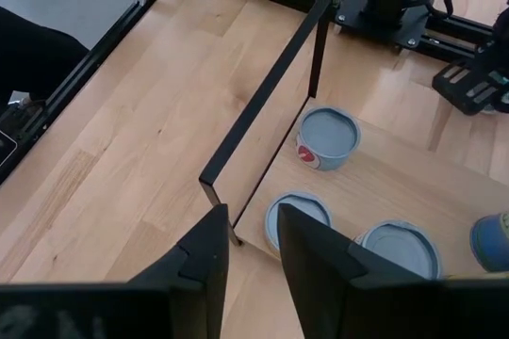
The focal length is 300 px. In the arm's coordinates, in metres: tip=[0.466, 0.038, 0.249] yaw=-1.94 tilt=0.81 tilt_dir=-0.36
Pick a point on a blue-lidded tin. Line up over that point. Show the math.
Blue-lidded tin: pixel (501, 230)
Spot straight below the gripper: (240, 284)
Error right in the picture ≈ 0.238 m
Error up in the picture ≈ 0.039 m
Picture right, in the arm's axes = (cos(yaw), sin(yaw)) = (cos(-1.94), sin(-1.94)) = (-0.361, -0.933)
Picture up, in the arm's axes = (-sin(yaw), cos(yaw)) = (0.933, -0.361)
Move = error right * picture right + error up * picture up = 0.238 * (-0.361, -0.933) + 0.039 * (0.933, -0.361) = (-0.050, -0.236) m
Target = tip + move = (0.466, 0.038) + (-0.050, -0.236) = (0.416, -0.198) m
Length of the move = sqrt((-0.050)^2 + (-0.236)^2) = 0.241 m
Lined up before moving (within 0.02 m)? 0.241 >= 0.02, so no
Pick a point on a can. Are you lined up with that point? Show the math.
Can: pixel (327, 139)
Spot straight below the gripper: (240, 284)
Error right in the picture ≈ 0.095 m
Error up in the picture ≈ 0.141 m
Picture right, in the arm's axes = (cos(yaw), sin(yaw)) = (cos(-1.94), sin(-1.94)) = (-0.361, -0.933)
Picture up, in the arm's axes = (-sin(yaw), cos(yaw)) = (0.933, -0.361)
Move = error right * picture right + error up * picture up = 0.095 * (-0.361, -0.933) + 0.141 * (0.933, -0.361) = (0.097, -0.140) m
Target = tip + move = (0.466, 0.038) + (0.097, -0.140) = (0.563, -0.102) m
Length of the move = sqrt(0.097^2 + (-0.140)^2) = 0.170 m
Lined up (within 0.02 m)? 0.170 >= 0.02, so no
